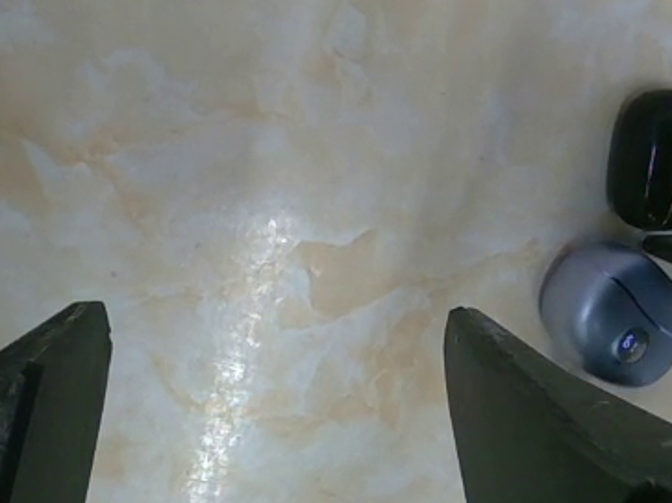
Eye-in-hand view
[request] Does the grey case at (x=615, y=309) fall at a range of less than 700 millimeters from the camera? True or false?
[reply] True
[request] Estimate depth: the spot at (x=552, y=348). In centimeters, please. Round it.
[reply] 32 centimeters
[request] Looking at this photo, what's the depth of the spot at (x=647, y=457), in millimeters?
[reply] 85 millimeters
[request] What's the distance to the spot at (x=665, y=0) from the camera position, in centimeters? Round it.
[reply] 31 centimeters
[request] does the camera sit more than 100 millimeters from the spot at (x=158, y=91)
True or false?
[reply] True
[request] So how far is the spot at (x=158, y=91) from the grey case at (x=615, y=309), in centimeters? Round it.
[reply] 18 centimeters
